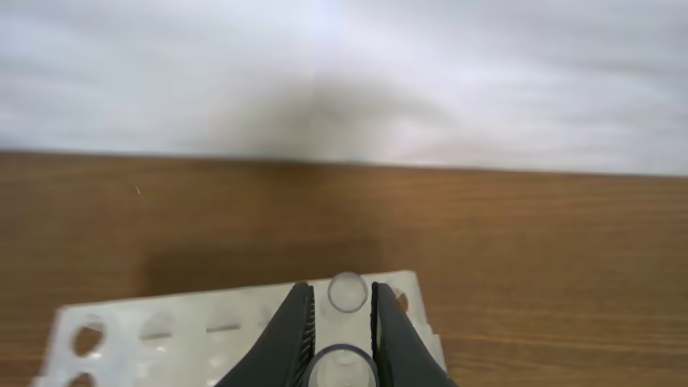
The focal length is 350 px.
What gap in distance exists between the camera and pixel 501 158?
1.133ft

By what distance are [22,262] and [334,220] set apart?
0.242 meters

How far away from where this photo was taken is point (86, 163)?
1.026 ft

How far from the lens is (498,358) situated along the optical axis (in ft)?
0.867

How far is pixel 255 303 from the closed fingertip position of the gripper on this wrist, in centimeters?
9.2

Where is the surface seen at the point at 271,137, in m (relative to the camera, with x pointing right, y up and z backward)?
(-0.063, 0.053, -0.312)

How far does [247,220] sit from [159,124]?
11.0 cm

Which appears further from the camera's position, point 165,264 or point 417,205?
point 417,205

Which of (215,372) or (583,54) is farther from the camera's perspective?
(583,54)

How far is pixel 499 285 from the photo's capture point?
29.5 cm

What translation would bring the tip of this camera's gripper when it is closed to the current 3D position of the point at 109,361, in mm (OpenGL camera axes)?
(-109, -46, -63)

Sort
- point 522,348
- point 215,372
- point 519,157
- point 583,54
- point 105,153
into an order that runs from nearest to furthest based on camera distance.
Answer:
1. point 215,372
2. point 583,54
3. point 522,348
4. point 105,153
5. point 519,157

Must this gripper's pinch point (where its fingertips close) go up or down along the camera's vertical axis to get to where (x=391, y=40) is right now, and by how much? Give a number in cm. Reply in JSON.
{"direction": "up", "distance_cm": 13.4}

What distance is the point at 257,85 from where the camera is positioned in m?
0.262

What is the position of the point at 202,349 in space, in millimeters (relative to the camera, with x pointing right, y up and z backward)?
(-66, -72, -165)

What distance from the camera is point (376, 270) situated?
29.1 cm

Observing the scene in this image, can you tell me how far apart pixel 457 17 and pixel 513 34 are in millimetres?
42

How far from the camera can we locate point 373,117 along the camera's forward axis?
296 mm

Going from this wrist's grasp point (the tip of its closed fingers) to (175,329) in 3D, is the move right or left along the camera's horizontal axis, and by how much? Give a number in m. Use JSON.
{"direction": "left", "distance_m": 0.081}

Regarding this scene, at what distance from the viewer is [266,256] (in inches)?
11.28

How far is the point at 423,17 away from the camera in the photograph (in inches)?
8.62

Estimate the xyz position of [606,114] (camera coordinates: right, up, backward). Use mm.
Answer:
(223, 69, -294)

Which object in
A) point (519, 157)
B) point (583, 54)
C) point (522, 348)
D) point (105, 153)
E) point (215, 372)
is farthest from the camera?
point (519, 157)

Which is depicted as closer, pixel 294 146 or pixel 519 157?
pixel 294 146

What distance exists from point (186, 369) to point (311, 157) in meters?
0.216

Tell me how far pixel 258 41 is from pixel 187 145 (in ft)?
0.444

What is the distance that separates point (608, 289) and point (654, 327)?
41 mm
